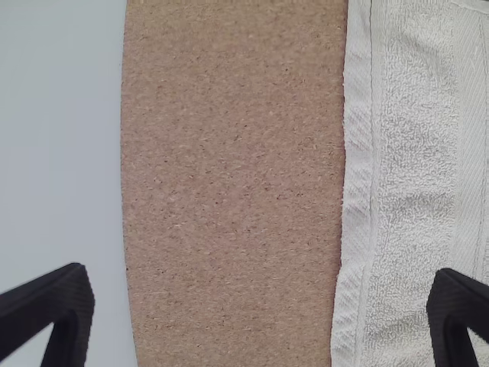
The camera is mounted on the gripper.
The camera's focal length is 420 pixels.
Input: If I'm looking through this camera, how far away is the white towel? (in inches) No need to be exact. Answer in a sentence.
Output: The distance from the camera to the white towel is 8 inches.
